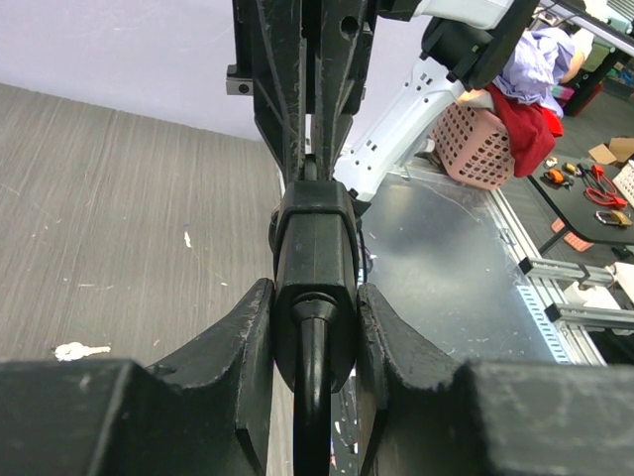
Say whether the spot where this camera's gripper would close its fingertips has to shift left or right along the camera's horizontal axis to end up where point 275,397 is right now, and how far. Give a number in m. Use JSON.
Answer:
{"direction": "left", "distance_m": 0.047}

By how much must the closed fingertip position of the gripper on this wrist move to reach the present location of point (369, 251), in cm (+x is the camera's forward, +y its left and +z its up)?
(60.2, -9.5, -0.5)

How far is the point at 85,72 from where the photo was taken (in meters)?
0.73

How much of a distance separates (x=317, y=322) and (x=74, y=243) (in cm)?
54.8

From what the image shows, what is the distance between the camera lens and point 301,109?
0.19 metres

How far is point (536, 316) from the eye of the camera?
0.79m

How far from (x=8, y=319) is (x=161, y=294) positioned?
0.16 m

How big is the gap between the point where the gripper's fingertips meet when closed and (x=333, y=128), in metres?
0.08

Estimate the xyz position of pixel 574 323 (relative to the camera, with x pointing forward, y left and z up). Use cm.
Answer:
(80.8, -49.0, -16.3)

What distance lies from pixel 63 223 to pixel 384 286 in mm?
481

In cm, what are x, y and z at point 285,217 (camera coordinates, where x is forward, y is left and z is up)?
(13.4, 1.0, 0.6)

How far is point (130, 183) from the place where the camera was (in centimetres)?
65.7

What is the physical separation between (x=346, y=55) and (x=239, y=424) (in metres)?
0.16

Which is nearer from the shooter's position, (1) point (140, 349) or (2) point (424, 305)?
(1) point (140, 349)

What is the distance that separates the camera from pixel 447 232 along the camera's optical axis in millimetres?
874

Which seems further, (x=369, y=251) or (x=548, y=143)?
(x=548, y=143)

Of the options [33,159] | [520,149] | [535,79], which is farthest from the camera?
[520,149]

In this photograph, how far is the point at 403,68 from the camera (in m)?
0.81

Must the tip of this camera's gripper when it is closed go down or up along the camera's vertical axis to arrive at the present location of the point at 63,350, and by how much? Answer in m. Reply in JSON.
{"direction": "down", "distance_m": 0.103}

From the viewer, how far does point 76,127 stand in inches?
27.50

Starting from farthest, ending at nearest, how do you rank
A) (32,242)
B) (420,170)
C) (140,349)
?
(420,170)
(32,242)
(140,349)

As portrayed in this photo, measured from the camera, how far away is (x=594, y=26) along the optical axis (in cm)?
85.4

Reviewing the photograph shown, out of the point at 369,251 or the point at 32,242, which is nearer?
the point at 32,242

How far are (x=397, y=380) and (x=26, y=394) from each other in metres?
0.05

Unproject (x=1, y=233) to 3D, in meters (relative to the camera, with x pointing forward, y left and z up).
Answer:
(0.527, 0.391, 0.005)

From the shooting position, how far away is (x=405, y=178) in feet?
3.14

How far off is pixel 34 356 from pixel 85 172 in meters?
0.30
